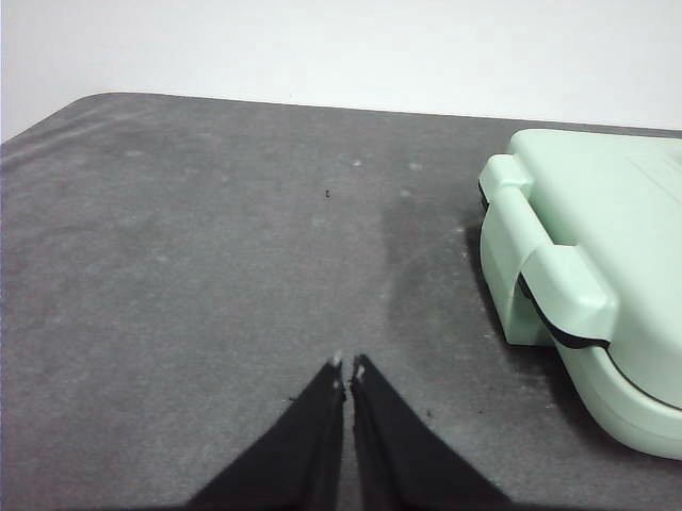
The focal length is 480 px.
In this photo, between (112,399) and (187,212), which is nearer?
(112,399)

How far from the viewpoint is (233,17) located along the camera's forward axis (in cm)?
62.4

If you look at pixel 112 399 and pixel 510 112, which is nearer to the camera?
pixel 112 399

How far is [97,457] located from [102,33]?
23.37 inches

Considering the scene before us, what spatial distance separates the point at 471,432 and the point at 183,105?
0.577 metres

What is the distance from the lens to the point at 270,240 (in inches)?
15.01

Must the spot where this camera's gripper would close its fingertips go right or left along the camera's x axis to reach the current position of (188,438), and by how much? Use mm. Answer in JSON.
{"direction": "left", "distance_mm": 77}

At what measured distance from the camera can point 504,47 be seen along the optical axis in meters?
0.650

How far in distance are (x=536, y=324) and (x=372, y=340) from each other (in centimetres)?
9.5

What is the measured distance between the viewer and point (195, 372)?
26.5 cm

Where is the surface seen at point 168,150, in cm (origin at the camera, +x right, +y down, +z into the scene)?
(-19.2, -11.2, 51.7)

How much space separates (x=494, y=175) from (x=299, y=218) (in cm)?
16.5

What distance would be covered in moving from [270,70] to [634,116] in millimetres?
521

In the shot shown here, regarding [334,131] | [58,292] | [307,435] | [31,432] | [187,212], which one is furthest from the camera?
[334,131]

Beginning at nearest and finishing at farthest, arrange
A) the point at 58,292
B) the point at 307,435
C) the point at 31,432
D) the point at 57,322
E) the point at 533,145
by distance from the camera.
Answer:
the point at 307,435 → the point at 31,432 → the point at 57,322 → the point at 58,292 → the point at 533,145

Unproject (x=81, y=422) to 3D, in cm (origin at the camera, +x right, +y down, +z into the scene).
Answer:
(-12.9, 8.0, 23.5)

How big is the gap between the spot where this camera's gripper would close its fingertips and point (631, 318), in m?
0.144

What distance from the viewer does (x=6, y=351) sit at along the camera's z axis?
268 mm

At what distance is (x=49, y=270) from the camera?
33.1 cm

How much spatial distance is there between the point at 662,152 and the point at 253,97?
1.668 feet

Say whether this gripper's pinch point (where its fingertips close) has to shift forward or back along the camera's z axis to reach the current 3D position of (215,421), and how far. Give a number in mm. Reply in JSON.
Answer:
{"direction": "forward", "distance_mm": 117}

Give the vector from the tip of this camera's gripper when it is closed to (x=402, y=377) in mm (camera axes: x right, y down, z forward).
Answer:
(29, 39, 148)

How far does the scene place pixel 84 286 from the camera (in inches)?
12.59

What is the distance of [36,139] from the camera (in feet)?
1.713

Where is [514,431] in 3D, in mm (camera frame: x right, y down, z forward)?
(83, 89, 246)

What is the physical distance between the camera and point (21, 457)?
217 millimetres
